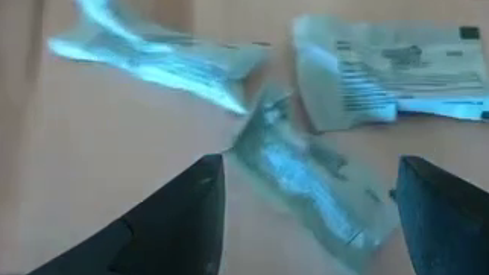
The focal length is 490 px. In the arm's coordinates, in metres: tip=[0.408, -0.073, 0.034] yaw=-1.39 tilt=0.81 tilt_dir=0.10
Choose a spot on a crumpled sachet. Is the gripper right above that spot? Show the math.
Crumpled sachet: pixel (302, 178)
Where the gripper would land: (304, 193)
Error right in the picture ≈ 0.000 m
Error up in the picture ≈ 0.004 m
Picture right, in the arm's axes = (cos(yaw), sin(yaw)) = (cos(-1.39), sin(-1.39)) = (0.180, -0.984)
Picture up, in the arm's axes = (-sin(yaw), cos(yaw)) = (0.984, 0.180)
Move = error right · picture right + error up · picture up = 0.000 · (0.180, -0.984) + 0.004 · (0.984, 0.180) = (0.004, 0.001) m
Goal = tip + move = (0.408, -0.073) + (0.004, 0.001) = (0.412, -0.072) m
Length of the move = √(0.004² + 0.001²) = 0.004 m
Lined up (within 0.02 m)? 0.004 < 0.02, so yes
